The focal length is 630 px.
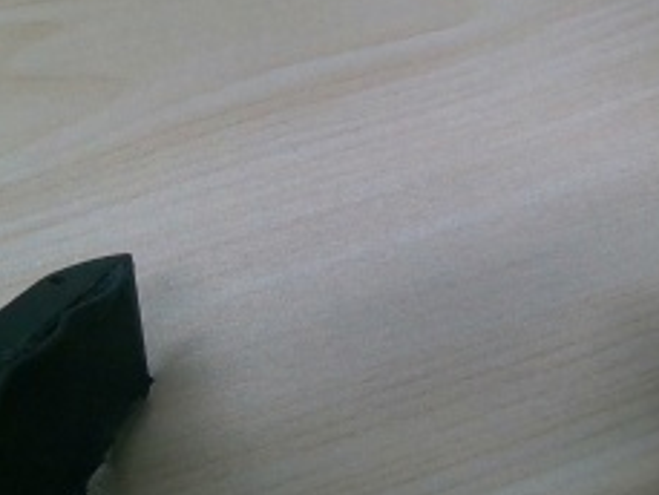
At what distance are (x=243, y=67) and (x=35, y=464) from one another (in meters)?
0.088

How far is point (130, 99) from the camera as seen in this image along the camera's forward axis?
129 mm

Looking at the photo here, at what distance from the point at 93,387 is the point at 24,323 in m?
0.012

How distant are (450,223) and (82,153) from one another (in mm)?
72

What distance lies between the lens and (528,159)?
11.6 cm

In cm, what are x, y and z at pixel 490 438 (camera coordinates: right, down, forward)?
(2.5, 2.9, 9.4)

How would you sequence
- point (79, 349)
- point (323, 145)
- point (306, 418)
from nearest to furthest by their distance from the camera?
point (79, 349) → point (306, 418) → point (323, 145)

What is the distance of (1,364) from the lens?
0.064m

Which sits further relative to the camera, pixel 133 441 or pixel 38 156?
pixel 38 156

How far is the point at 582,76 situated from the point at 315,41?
0.183ft

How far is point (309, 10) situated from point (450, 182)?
5.3 cm

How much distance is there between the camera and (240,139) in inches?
4.84

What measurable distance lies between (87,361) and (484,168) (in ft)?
0.247

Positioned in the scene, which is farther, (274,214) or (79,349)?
(274,214)

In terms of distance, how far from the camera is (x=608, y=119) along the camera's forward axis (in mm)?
118

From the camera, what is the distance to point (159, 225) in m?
0.116

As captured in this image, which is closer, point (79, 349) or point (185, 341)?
point (79, 349)

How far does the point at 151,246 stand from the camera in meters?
0.114

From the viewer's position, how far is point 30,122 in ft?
0.422

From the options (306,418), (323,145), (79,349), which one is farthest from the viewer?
(323,145)

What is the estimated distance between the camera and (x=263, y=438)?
98mm

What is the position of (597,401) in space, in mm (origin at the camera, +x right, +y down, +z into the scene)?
(42, 24, 95)

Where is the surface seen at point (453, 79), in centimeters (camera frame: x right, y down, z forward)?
(2.5, -3.4, 12.5)
